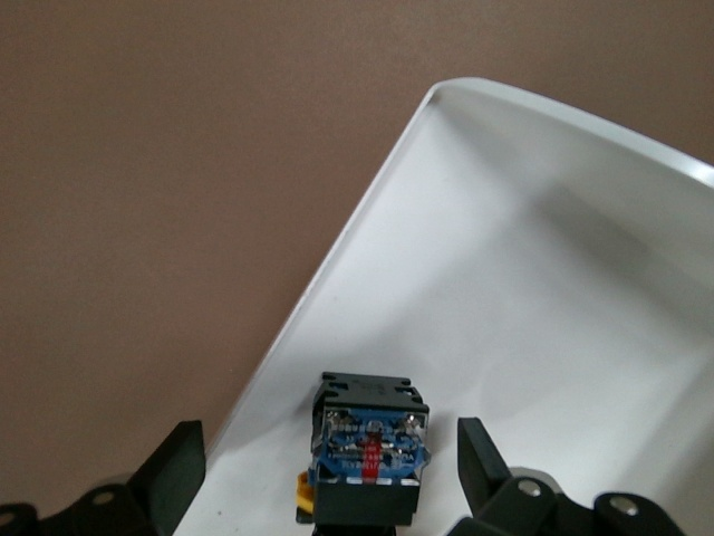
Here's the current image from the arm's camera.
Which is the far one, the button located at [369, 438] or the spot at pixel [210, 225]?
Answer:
The spot at pixel [210, 225].
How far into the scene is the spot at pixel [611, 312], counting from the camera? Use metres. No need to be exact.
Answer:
Around 0.17 m.
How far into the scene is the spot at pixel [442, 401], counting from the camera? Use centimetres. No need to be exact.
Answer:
Around 17 cm.
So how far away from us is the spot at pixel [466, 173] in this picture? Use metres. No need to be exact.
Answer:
Around 0.15 m.
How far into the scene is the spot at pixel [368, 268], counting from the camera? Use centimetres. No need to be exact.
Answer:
Around 16 cm.
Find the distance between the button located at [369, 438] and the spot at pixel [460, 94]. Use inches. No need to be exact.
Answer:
Around 4 in.
